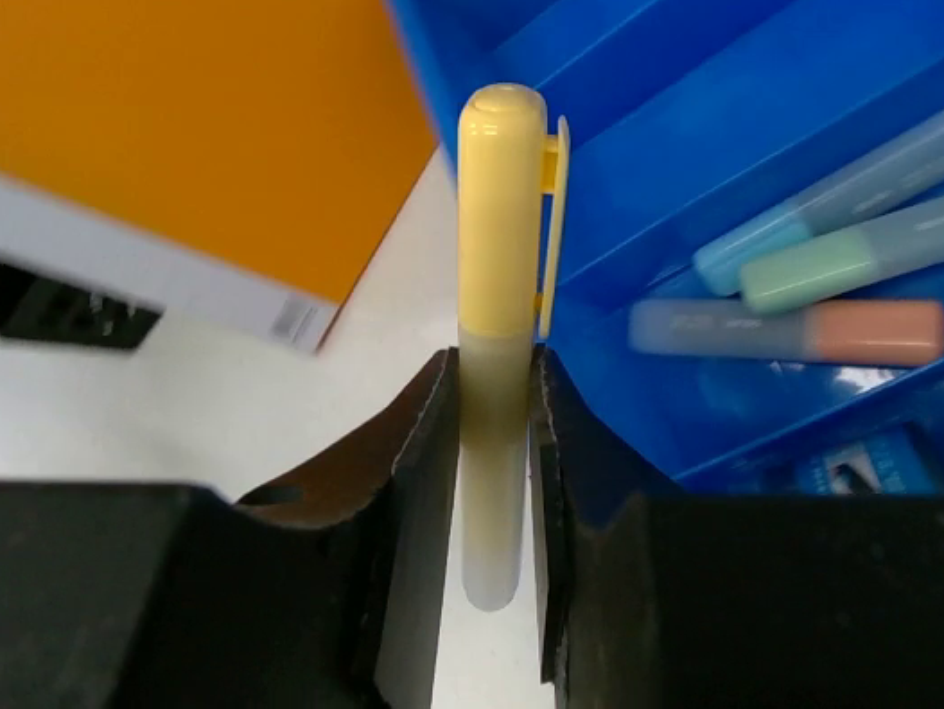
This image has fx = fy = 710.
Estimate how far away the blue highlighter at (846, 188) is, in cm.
26.6
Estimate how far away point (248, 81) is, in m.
0.33
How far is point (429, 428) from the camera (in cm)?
9.9
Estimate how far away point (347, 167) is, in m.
0.38
